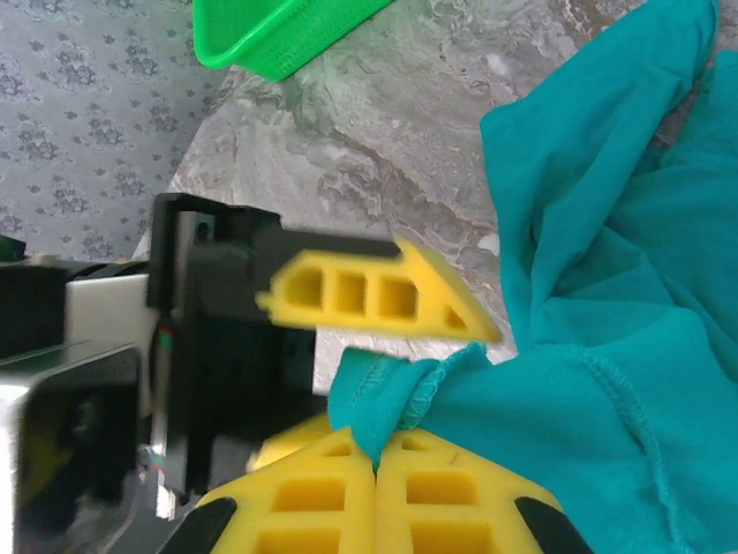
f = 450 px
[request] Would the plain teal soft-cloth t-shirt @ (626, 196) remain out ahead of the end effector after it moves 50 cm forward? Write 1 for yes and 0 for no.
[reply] 0
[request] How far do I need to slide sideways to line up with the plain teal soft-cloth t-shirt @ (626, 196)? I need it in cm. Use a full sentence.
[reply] To line the gripper up with the plain teal soft-cloth t-shirt @ (626, 196), it needs to move 18.8 cm to the right.
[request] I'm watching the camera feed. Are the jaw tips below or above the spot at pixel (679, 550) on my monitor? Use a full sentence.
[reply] The jaw tips appear above the spot at pixel (679, 550) in the camera image.
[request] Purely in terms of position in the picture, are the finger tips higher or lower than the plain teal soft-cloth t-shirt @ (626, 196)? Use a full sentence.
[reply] The finger tips are lower in the picture.
